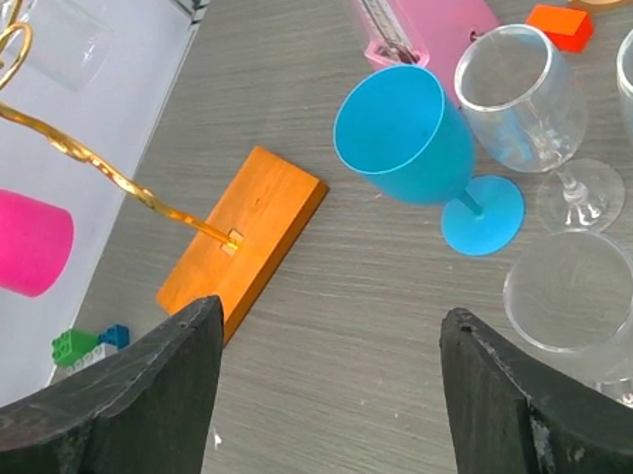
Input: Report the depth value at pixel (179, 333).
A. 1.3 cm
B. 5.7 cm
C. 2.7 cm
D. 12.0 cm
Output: D
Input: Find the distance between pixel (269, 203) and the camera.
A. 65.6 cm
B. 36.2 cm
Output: A
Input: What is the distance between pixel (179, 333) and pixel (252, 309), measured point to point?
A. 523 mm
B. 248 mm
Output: A
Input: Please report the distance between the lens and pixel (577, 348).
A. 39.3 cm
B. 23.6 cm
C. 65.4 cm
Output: B
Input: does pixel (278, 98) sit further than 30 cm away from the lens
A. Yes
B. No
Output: A
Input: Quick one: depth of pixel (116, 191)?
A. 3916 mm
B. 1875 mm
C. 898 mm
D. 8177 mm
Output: C
